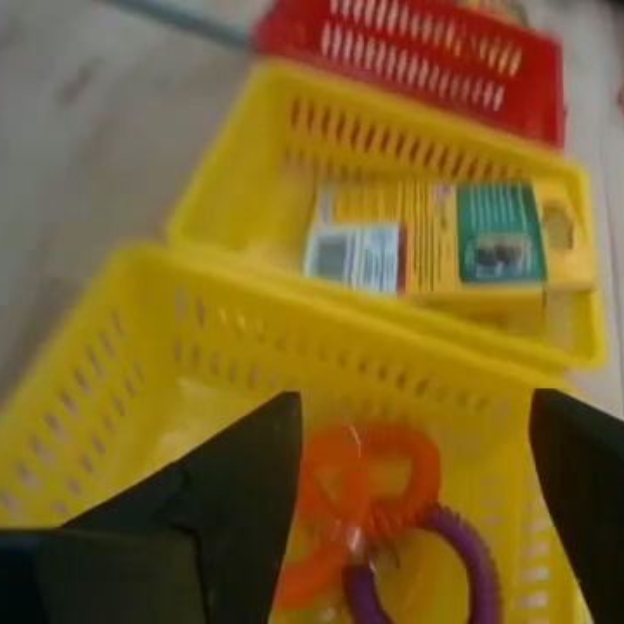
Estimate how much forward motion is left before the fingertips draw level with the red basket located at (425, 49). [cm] Roughly 27.4 cm.
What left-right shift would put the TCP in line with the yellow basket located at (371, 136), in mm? Left: 11 mm.
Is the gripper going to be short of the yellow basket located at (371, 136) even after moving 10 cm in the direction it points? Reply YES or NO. YES.
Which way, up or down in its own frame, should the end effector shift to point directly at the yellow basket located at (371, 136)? Up.
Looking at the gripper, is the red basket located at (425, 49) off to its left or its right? Right.
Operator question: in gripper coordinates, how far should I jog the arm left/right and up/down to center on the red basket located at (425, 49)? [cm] Right: 2.0 cm, up: 9.2 cm.
